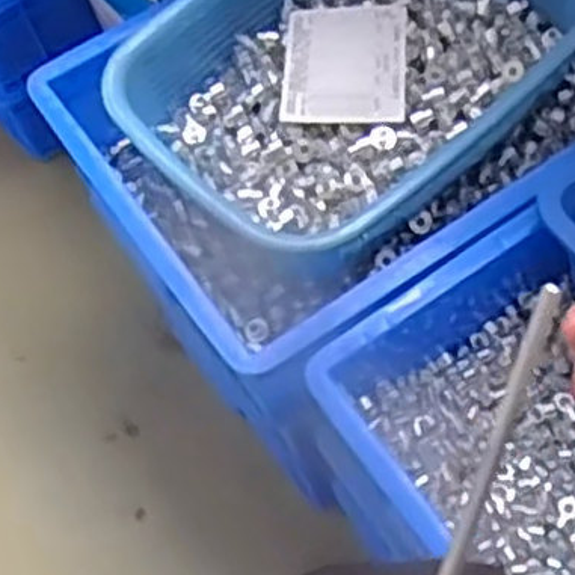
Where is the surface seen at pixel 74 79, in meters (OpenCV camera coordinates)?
(-0.154, -0.152, 0.782)

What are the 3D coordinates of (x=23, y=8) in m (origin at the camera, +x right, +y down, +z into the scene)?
(-0.246, -0.262, 1.008)

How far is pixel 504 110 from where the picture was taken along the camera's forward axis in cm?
75.3

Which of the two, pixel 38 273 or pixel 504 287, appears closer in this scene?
pixel 504 287

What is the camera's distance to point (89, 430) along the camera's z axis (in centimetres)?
100.2

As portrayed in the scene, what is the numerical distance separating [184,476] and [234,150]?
1.095ft

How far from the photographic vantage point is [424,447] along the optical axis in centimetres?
68.7

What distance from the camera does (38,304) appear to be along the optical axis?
1.071 metres

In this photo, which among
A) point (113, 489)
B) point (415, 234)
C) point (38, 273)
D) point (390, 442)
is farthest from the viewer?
point (38, 273)

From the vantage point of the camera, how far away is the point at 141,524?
0.946 metres

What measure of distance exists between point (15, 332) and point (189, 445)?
0.216 metres

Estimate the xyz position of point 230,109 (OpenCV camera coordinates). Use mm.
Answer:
(-43, -134, 799)

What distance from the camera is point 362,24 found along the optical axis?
2.640 ft

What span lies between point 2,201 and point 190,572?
0.453m

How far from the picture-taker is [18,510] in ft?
3.184

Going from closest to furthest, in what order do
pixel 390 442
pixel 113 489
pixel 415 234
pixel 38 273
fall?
pixel 390 442 < pixel 415 234 < pixel 113 489 < pixel 38 273

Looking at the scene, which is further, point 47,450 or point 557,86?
point 47,450

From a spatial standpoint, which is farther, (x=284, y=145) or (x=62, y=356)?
(x=62, y=356)

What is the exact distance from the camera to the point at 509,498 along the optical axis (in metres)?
0.683

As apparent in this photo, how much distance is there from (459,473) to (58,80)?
401mm

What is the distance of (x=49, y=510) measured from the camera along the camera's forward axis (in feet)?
3.162

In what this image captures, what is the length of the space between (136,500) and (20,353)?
0.654ft

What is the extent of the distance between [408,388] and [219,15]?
331 millimetres
